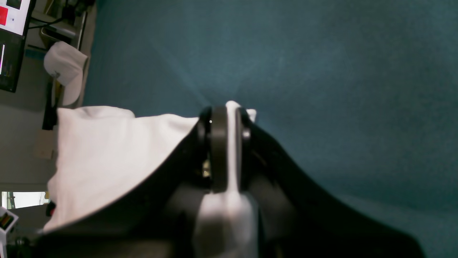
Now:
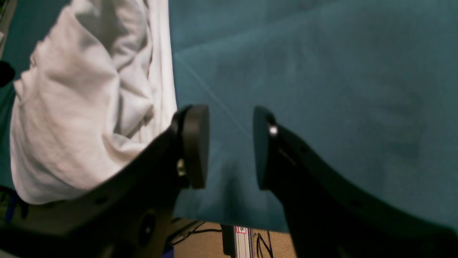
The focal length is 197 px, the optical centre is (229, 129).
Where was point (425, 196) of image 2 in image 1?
out of view
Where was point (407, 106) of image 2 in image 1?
out of view
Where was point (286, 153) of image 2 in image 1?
on the gripper
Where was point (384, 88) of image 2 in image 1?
out of view
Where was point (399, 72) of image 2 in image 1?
out of view
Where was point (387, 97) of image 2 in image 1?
out of view
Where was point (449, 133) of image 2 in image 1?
out of view
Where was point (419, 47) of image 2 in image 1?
out of view
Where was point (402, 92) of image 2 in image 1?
out of view
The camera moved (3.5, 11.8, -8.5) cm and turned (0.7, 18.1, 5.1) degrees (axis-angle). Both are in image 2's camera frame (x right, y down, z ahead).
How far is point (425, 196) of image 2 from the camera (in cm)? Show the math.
Same point in image 1: out of view, so can't triangulate
Depth by eye ≈ 11.9 cm
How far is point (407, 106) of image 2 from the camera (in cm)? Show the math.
Same point in image 1: out of view, so can't triangulate
Depth by eye ≈ 12.6 cm
